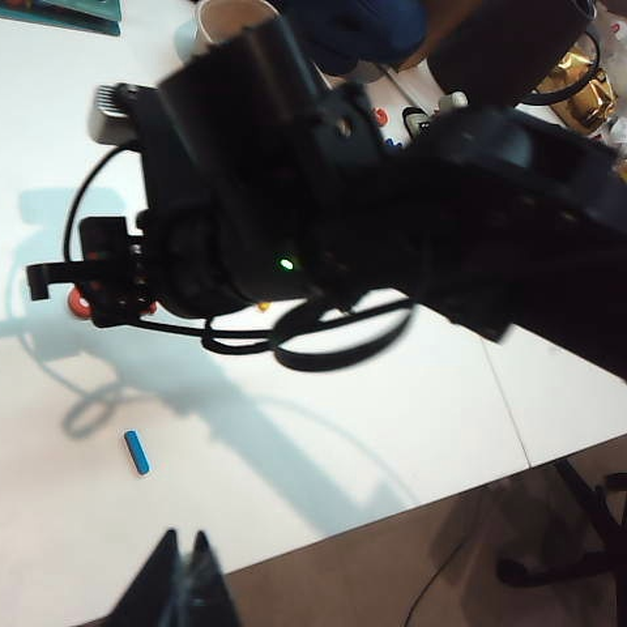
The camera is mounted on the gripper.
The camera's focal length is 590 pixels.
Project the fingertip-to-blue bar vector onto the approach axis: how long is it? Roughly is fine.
Roughly 26 cm ahead of the tips.
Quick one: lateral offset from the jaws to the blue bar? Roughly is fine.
Probably 7 cm left.
